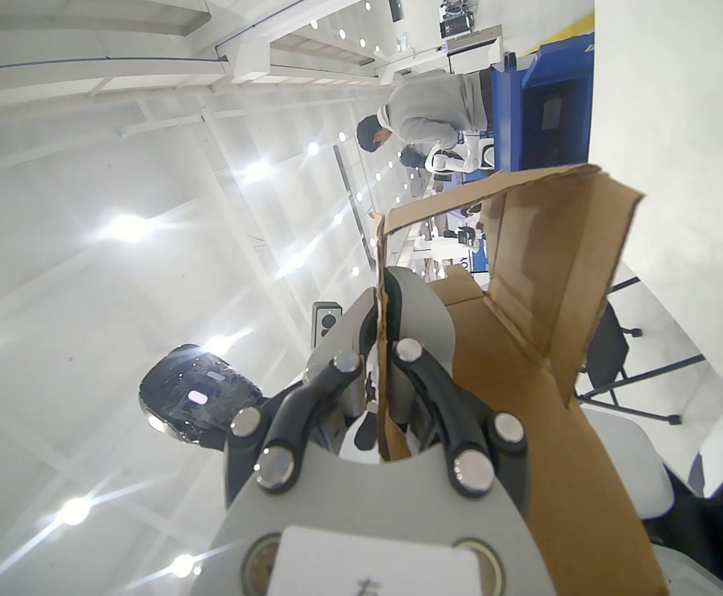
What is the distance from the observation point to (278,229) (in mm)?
4699

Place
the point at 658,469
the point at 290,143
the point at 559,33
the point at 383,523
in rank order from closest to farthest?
1. the point at 383,523
2. the point at 658,469
3. the point at 559,33
4. the point at 290,143

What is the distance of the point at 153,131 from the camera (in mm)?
3257

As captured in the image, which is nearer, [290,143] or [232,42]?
[232,42]

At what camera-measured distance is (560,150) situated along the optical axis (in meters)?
1.08

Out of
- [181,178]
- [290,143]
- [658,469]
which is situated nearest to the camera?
[658,469]

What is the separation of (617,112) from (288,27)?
4.79m

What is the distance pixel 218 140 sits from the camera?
389.8 cm

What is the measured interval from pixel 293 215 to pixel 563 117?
457.7 centimetres

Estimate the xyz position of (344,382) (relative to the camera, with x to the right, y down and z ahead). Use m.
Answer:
(-0.008, 0.030, 0.080)

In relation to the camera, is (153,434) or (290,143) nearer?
(153,434)

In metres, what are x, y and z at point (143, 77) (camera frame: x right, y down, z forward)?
(-2.567, -2.311, 2.727)

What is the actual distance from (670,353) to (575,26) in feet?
7.67

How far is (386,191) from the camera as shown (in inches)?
287.01

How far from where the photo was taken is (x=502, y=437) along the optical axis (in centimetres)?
6.5

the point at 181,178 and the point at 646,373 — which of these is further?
the point at 181,178

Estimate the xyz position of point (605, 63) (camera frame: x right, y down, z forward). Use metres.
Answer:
(0.436, -0.413, 0.469)

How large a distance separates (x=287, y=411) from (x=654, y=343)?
2075 mm

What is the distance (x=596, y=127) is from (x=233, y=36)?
5015 millimetres

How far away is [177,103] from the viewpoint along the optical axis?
11.359ft

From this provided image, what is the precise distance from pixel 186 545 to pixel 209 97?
6268mm

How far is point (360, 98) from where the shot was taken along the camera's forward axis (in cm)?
669.9

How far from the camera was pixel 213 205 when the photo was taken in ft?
12.55
